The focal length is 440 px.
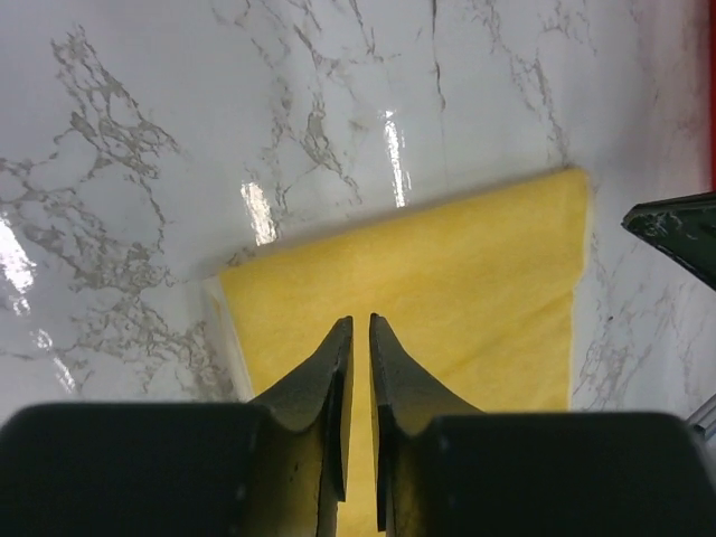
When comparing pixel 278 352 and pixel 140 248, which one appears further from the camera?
pixel 278 352

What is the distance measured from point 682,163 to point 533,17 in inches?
8.76

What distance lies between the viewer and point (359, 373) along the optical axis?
24.0 centimetres

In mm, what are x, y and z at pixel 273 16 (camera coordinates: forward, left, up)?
(173, 36, 101)

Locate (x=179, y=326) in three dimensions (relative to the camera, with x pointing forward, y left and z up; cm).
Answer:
(18.8, 7.9, -2.4)

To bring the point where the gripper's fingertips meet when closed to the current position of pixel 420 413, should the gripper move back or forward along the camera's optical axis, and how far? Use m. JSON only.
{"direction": "back", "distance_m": 0.076}

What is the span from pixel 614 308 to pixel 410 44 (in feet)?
0.955

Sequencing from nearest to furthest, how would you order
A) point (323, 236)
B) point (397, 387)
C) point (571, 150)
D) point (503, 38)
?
1. point (397, 387)
2. point (323, 236)
3. point (503, 38)
4. point (571, 150)

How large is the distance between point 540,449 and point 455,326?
0.238 meters

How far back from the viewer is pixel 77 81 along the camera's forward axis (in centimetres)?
14.7

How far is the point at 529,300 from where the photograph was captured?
0.293m

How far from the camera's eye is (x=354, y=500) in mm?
264

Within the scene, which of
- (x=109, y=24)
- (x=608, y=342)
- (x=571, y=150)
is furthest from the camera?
(x=608, y=342)

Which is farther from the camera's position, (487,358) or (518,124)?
(487,358)

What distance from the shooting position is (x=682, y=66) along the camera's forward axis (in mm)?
329

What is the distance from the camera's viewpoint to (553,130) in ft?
0.899

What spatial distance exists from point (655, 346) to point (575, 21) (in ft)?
1.088

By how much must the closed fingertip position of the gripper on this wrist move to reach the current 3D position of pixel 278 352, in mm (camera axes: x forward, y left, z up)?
(63, 40, -21)

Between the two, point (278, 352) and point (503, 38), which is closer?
point (278, 352)

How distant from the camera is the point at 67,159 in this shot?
15.2 cm

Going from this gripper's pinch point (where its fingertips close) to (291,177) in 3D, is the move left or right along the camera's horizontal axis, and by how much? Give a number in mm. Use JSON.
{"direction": "left", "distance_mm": 31}

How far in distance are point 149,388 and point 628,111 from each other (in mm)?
347

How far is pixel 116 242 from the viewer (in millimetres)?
167

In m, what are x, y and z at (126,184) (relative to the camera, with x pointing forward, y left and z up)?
(0.163, 0.089, 0.032)

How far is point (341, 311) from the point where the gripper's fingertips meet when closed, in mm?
75

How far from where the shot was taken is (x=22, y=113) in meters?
0.142
